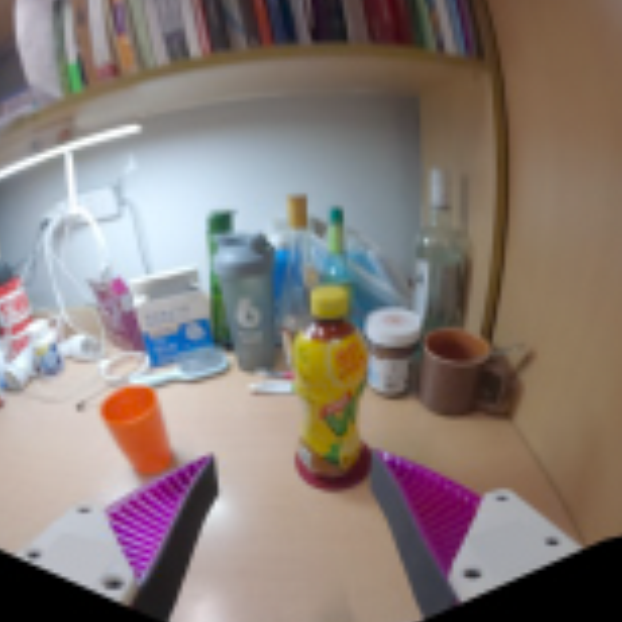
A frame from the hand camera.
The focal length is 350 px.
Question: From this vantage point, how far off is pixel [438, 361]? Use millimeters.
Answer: Pixel [438, 361] sits about 425 mm away.

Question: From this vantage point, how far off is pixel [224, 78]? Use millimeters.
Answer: Pixel [224, 78] sits about 385 mm away.

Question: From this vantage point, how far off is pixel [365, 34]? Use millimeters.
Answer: Pixel [365, 34] sits about 327 mm away.

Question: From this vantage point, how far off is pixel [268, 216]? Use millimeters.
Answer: Pixel [268, 216] sits about 756 mm away.

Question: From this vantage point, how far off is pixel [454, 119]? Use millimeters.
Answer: Pixel [454, 119] sits about 468 mm away.

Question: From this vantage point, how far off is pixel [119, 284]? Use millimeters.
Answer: Pixel [119, 284] sits about 572 mm away.

